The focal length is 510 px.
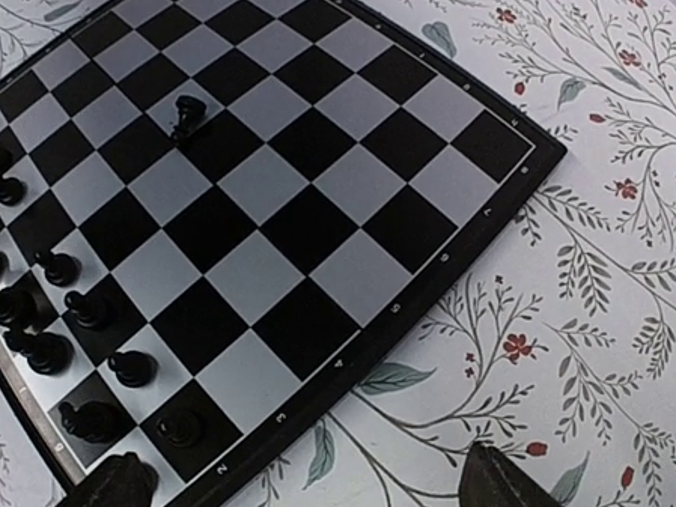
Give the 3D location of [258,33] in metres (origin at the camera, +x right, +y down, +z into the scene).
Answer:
(-0.044, -0.125, 0.271)

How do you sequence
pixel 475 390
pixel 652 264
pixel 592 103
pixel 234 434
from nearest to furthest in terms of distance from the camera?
pixel 234 434, pixel 475 390, pixel 652 264, pixel 592 103

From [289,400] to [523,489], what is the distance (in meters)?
0.132

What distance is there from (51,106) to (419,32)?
8.86 inches

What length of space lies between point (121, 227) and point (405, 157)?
13.9cm

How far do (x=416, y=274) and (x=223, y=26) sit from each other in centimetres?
18.1

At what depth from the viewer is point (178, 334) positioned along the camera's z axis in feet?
0.680

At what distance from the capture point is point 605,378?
0.710ft

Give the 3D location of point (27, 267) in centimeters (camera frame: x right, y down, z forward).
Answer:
(-14.9, 0.9, 21.7)

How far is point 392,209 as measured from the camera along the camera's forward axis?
0.753 feet

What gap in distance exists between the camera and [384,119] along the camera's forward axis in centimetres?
24.8

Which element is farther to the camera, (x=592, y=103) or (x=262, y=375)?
(x=592, y=103)

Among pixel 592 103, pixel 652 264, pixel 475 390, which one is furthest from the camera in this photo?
pixel 592 103

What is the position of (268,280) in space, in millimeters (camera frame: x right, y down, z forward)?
(-29, 12, 217)

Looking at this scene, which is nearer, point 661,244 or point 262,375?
point 262,375

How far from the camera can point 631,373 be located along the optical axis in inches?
8.54

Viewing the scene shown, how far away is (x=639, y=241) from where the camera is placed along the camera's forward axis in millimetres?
242

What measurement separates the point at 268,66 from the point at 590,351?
0.716 ft

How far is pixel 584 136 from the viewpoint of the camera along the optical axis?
26.6 cm

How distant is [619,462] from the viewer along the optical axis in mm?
202

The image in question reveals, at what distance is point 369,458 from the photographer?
0.206 m

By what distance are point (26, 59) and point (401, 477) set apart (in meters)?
0.322

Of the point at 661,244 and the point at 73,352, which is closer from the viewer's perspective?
the point at 73,352
